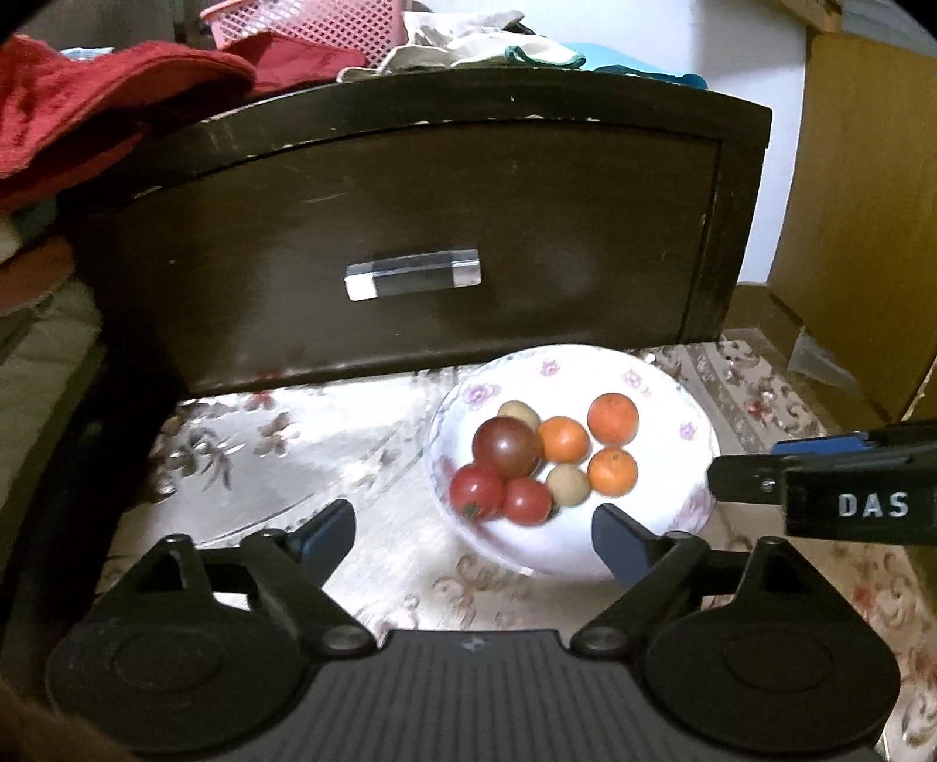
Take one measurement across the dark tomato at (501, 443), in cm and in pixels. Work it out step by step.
True size ≈ 4.0 cm
Edges: (478, 428), (537, 466)
Apparent size = √((537 - 478)² + (466 - 428)²) = 70 px
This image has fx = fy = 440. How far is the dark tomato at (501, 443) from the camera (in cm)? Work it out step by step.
Depth = focal length × true size / apparent size = 440 × 4.0 / 70 = 25.1 cm
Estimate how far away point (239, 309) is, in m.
0.29
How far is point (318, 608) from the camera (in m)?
0.07
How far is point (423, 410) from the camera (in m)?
0.32
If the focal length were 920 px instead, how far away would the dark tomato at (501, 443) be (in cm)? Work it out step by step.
Depth = focal length × true size / apparent size = 920 × 4.0 / 70 = 52.6 cm
